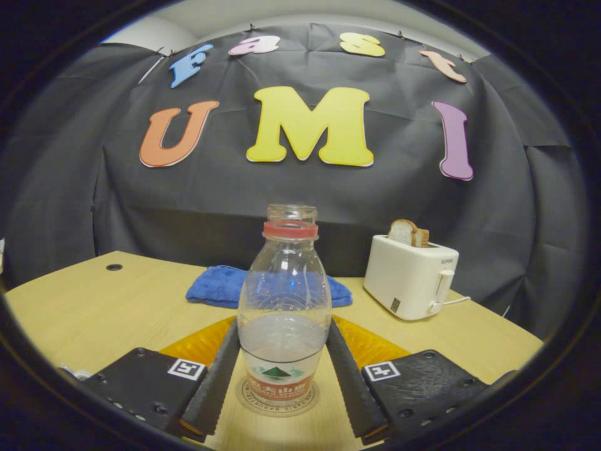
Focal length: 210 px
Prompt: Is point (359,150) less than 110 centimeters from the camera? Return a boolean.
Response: True

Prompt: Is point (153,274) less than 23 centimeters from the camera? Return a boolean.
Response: False

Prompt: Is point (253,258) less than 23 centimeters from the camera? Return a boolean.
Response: False

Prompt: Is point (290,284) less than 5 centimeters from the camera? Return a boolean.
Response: False

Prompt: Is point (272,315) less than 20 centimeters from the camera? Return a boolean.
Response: True

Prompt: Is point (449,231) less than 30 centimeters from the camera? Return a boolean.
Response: False

